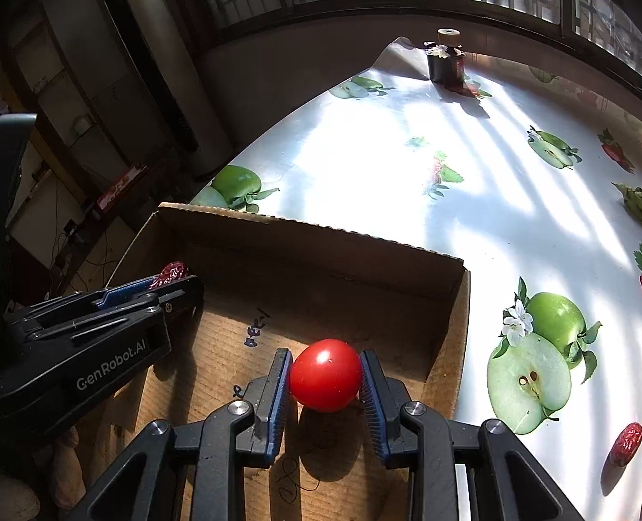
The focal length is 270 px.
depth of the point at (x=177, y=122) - 133.2 centimeters
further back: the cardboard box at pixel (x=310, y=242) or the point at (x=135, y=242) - The point at (x=135, y=242)
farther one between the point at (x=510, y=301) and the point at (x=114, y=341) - The point at (x=510, y=301)
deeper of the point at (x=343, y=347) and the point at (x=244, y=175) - The point at (x=244, y=175)
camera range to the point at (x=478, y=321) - 12.9 centimeters
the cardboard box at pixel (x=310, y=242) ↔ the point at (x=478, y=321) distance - 10.1 centimeters
